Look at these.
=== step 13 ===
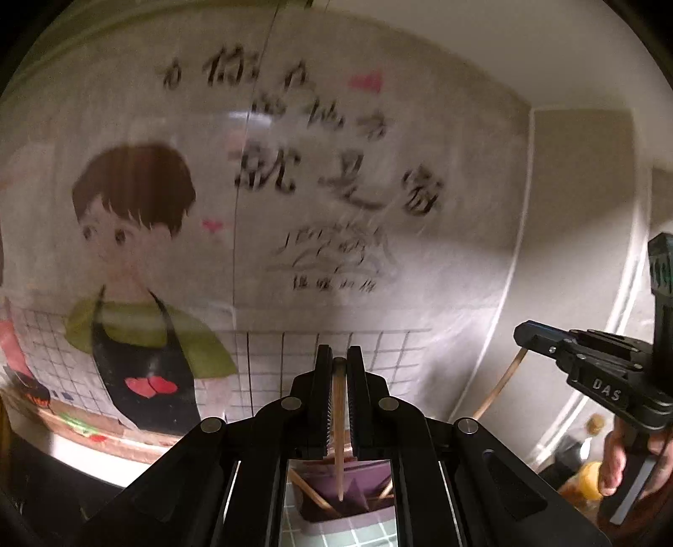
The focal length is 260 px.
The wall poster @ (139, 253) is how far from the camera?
The camera is 210 mm from the wall poster @ (139, 253).
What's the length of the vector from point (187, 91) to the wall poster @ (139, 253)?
Estimated: 172 mm.
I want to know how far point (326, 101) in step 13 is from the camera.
It's 208 mm away.
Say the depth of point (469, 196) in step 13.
286 mm, roughly.
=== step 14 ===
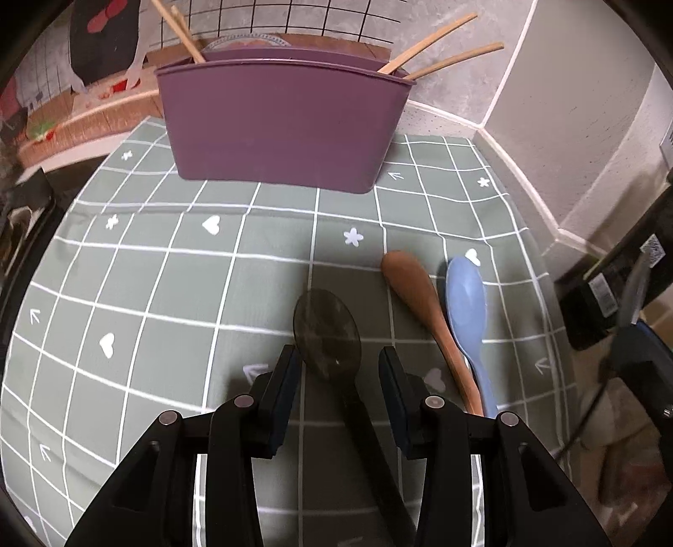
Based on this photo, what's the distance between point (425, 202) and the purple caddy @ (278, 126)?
My estimate is 142 mm.
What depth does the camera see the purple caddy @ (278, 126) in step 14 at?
The depth is 154 mm.
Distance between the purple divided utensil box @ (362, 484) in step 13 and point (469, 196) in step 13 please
Around 448 mm.
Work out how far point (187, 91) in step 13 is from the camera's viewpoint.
It's 166 mm away.
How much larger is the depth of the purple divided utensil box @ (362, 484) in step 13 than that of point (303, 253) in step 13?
Something like 59 mm.
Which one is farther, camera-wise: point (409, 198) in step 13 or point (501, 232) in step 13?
Point (501, 232) in step 13 is the more distant one.
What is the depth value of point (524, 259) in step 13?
Depth: 329 mm.
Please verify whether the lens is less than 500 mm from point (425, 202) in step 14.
yes
